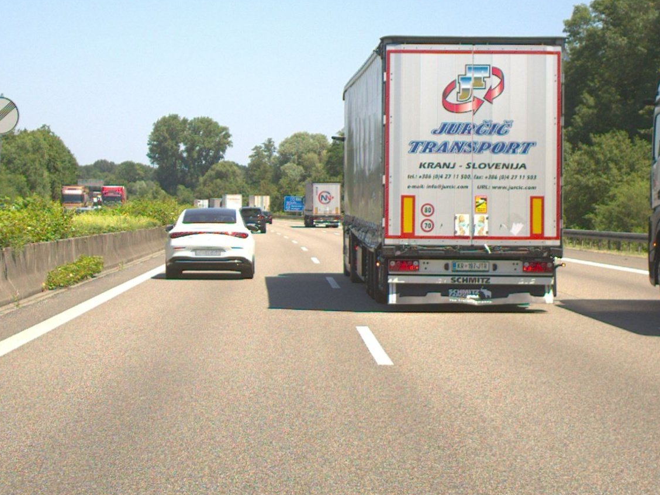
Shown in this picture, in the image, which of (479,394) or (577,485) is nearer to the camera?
(577,485)

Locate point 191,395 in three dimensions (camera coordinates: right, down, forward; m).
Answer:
(-1.11, 1.17, 16.00)

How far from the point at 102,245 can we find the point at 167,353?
915 inches

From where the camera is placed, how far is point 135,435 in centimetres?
1321

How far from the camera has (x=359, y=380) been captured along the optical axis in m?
17.6

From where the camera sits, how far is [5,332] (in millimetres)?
23563

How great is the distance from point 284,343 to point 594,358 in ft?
12.0

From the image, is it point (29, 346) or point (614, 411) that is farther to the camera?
point (29, 346)

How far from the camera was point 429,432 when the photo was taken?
44.6 ft

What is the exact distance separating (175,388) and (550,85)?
11.7 metres

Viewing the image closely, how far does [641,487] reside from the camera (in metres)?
11.0

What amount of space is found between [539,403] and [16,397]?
13.5 feet

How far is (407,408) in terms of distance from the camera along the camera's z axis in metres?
15.3

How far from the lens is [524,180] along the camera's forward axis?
2707 cm

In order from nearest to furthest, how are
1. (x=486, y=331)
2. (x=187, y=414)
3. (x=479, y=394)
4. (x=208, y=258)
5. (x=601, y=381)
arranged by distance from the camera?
(x=187, y=414) → (x=479, y=394) → (x=601, y=381) → (x=486, y=331) → (x=208, y=258)

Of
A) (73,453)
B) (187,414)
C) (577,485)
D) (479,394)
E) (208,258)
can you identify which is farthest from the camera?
(208,258)

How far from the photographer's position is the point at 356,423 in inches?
555

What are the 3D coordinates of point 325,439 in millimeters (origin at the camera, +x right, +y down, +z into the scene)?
(-31, 1249, 13143)

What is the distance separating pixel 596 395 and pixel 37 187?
24.4 m

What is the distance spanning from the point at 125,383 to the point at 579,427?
15.4 feet

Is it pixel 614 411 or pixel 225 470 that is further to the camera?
pixel 614 411

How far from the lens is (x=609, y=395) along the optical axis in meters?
16.3

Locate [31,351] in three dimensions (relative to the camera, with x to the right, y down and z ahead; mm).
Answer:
(-3052, 1056, 20446)
